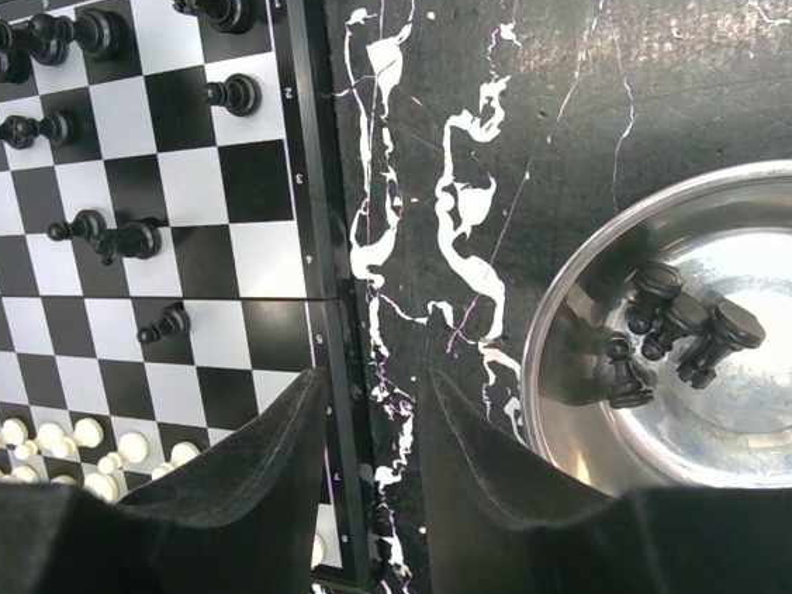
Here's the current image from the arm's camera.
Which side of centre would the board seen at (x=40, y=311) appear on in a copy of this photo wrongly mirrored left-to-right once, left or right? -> Right
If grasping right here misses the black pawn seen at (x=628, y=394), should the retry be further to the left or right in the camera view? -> Right
